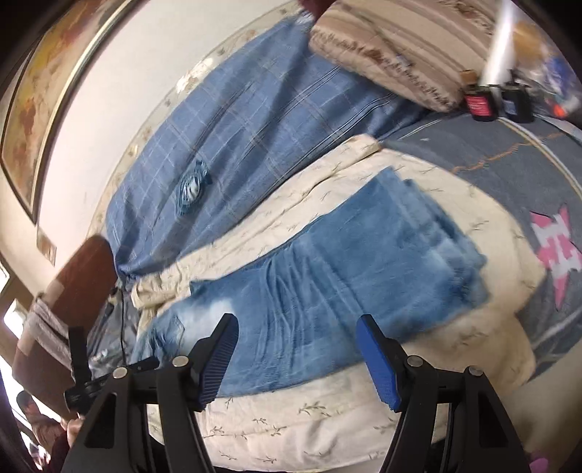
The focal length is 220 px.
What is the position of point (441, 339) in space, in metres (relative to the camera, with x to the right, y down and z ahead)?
(0.111, 0.063, 0.135)

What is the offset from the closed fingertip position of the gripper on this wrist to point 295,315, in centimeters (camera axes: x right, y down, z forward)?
(-0.1, 2.5, 9.5)

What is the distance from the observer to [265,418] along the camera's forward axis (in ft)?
0.60

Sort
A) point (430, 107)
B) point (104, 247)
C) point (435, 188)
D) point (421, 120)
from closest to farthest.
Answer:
point (435, 188), point (430, 107), point (421, 120), point (104, 247)

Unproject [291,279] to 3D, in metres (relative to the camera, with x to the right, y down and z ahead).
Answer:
(-0.004, 0.026, 0.248)

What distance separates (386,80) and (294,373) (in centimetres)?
47.0

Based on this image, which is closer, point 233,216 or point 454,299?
point 454,299

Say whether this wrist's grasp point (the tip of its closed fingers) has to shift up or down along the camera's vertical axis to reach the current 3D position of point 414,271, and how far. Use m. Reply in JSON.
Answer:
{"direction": "up", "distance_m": 0.024}

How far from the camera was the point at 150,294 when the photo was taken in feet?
1.95

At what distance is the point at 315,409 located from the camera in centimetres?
15.8

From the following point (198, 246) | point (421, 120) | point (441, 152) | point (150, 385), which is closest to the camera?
point (150, 385)

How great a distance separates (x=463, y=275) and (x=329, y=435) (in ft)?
0.54

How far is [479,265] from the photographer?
0.425 ft

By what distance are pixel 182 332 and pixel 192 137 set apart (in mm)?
512

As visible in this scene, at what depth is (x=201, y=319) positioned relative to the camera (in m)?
0.35

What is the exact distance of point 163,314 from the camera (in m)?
0.42

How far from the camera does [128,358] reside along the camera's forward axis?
1.541ft

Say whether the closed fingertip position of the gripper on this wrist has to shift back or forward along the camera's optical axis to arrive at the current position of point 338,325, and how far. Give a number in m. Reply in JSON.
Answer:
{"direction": "forward", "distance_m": 0.049}

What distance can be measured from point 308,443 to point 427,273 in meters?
0.18

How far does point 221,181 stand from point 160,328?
0.39 meters

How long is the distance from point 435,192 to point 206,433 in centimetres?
40.7

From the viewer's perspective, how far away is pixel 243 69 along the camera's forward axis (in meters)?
0.43

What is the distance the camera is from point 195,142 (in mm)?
528

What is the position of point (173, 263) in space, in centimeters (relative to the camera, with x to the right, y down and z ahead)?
(-40.1, 2.6, 66.0)

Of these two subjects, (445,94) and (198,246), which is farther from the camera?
(198,246)

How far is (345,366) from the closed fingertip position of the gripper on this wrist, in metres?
0.07
